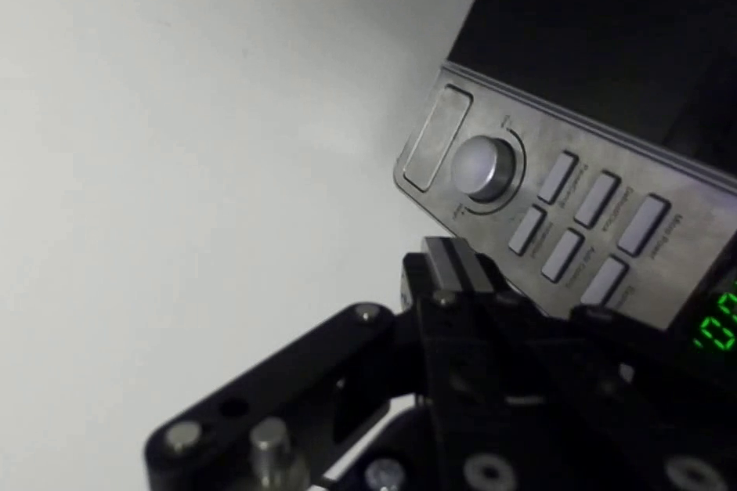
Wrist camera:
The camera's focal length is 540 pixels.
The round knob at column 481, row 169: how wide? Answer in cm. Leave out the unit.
3.2
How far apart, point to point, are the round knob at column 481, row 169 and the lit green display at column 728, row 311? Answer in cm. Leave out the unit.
11.5
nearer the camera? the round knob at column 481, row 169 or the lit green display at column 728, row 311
lit green display
